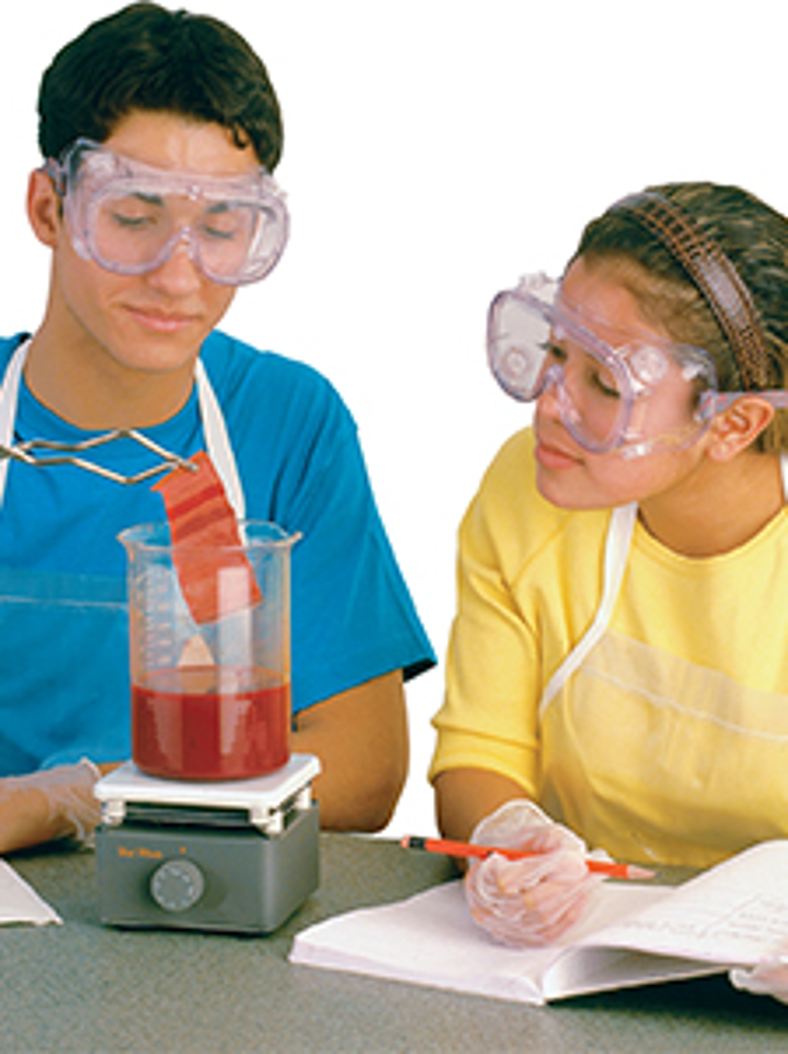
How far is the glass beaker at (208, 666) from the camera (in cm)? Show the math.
Edge pixels: (244, 523), (244, 780)
Actual span: about 33.3 cm
Apparent span = 780 - 523 = 257 px
Focal length: about 1760 px
Depth = focal length * actual span / apparent span = 1760 * 33.3 / 257 = 228.0 cm
